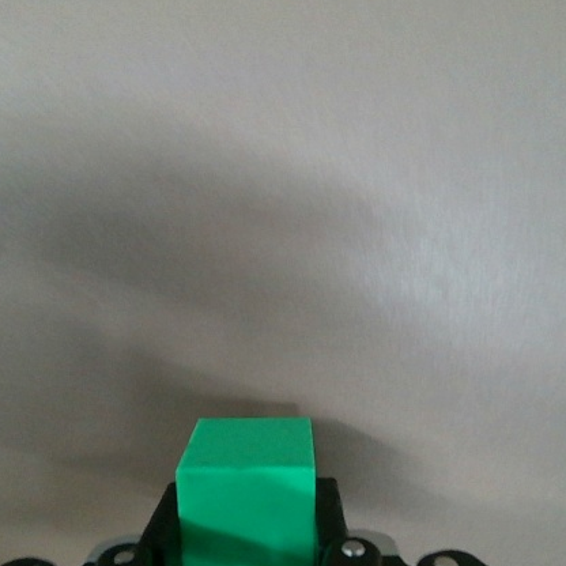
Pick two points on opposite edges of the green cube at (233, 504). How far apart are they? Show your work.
True span: about 3.4 cm
Opposite edges: (179, 505), (315, 503)
Apparent span = sqrt((315 - 179)^2 + (505 - 503)^2) = 136 px
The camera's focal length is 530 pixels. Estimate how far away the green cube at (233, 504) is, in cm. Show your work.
Distance = focal length * true span / apparent span = 530 * 3.4 / 136 = 13.2 cm
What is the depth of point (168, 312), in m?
0.168
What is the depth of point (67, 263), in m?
0.166
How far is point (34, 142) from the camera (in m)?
0.161
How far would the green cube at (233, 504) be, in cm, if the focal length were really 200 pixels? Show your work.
Distance = focal length * true span / apparent span = 200 * 3.4 / 136 = 5.0 cm
